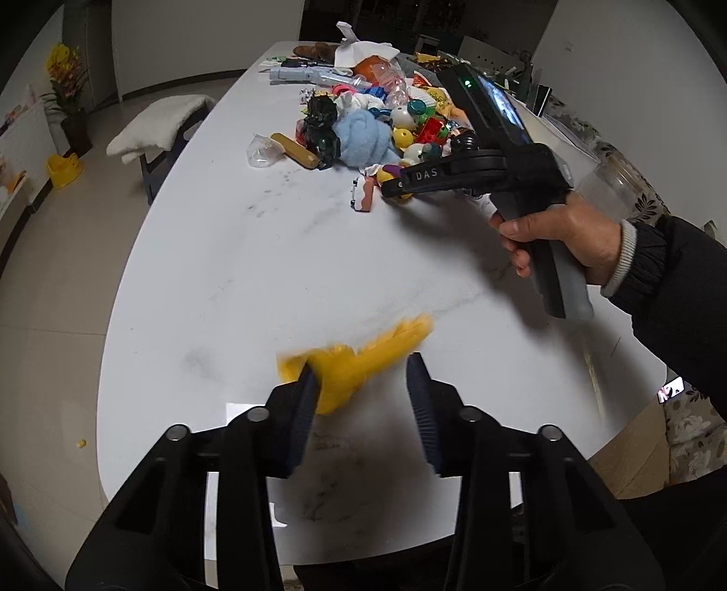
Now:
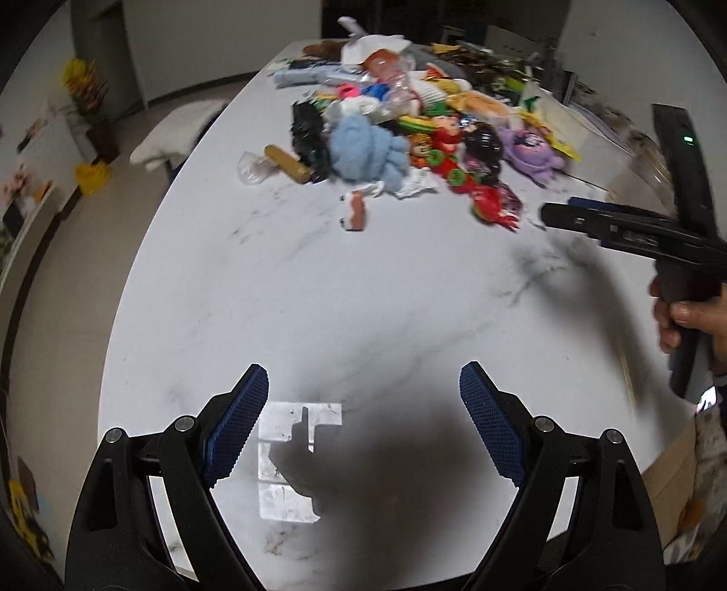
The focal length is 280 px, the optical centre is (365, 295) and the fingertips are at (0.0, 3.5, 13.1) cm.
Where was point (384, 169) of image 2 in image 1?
[385, 159]
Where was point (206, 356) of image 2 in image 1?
[227, 322]
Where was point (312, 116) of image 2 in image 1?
[329, 108]
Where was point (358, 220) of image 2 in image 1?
[367, 202]
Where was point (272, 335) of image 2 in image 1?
[291, 303]
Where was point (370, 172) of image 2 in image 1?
[373, 161]
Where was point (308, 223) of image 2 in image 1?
[319, 203]
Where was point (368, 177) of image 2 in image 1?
[371, 166]
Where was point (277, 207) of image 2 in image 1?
[288, 188]
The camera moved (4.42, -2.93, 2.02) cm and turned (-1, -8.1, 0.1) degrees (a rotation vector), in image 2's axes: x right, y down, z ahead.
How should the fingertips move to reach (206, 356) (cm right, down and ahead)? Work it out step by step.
Match in image 1: (227, 322)
Lens distortion: too large to triangulate
Depth ≈ 17.7 cm
Right of the camera ≈ -11.6 cm
Down from the camera ≈ 4.5 cm
From the fingertips = (right, down, depth) - fingertips = (-11.6, 4.5, 17.7) - (0.0, 3.5, 13.1) = (-11.6, 1.0, 4.6) cm
Between the fingers? no
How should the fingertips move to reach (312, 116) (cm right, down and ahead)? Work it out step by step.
Match in image 1: (329, 108)
Lens distortion: large, but it has little effect on this depth
Without the rotation = (329, 108) rotated by (1, 8.1, -0.1) degrees = (368, 102)
Parallax in x = 368 - 312 = 56 px
Pixels from centre = 368 - 365 = 3 px
Depth = (focal length × move right - pixels from centre × move ahead) / parallax = (280 × 4.42 - 3 × 2.02) / 56 = (1237.6 - 6.06) / 56 = 1231.54 / 56 = 22.0 cm
Right of the camera ≈ -4.9 cm
Down from the camera ≈ -16.8 cm
From the fingertips = (right, down, depth) - fingertips = (-4.9, -16.8, 22.0) - (0.0, 3.5, 13.1) = (-4.9, -20.3, 8.9) cm
Between the fingers? no
